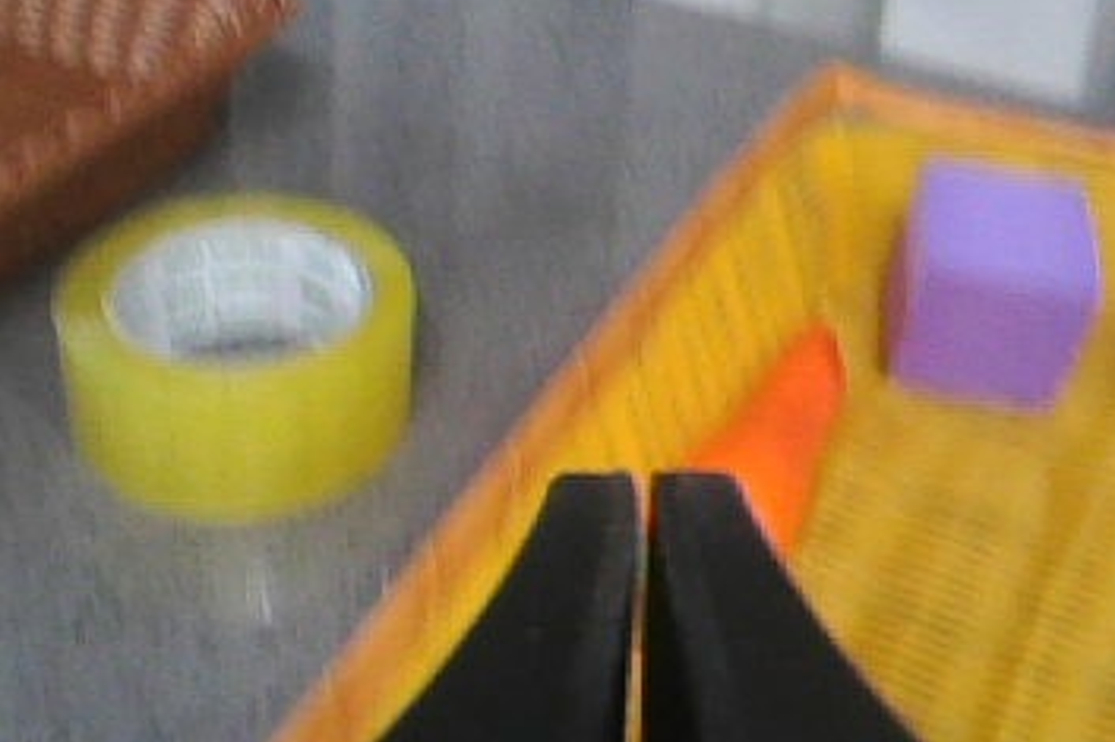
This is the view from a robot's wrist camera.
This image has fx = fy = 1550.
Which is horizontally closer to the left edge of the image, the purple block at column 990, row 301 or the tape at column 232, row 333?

The tape

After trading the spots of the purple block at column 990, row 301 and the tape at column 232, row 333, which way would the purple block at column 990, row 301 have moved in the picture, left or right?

Left

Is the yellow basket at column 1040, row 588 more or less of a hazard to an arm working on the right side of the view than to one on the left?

More

